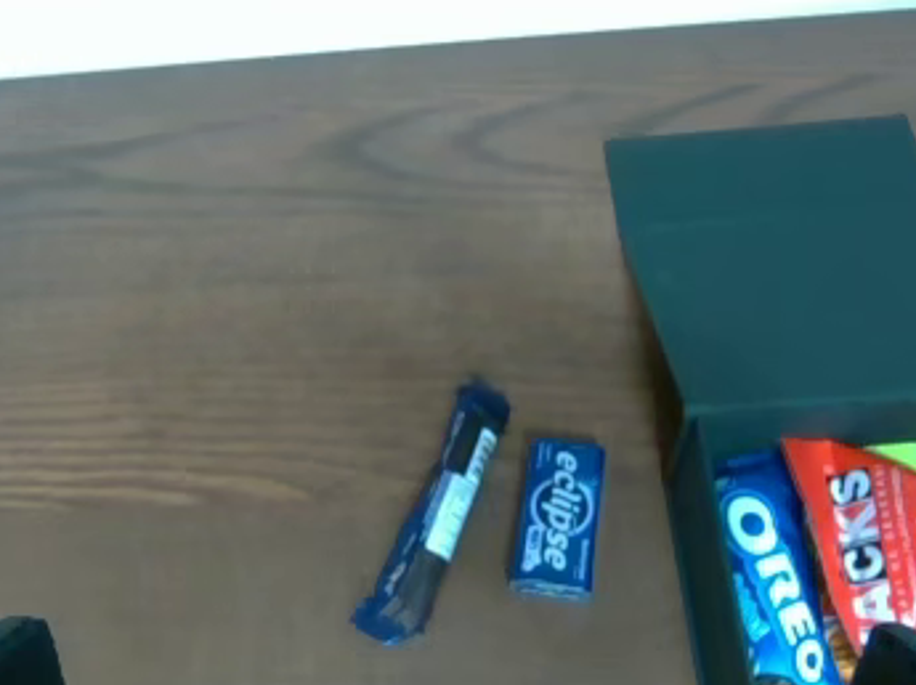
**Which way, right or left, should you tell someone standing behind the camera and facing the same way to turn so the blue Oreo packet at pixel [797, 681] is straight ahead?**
right

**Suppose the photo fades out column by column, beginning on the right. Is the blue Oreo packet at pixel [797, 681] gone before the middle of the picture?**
yes

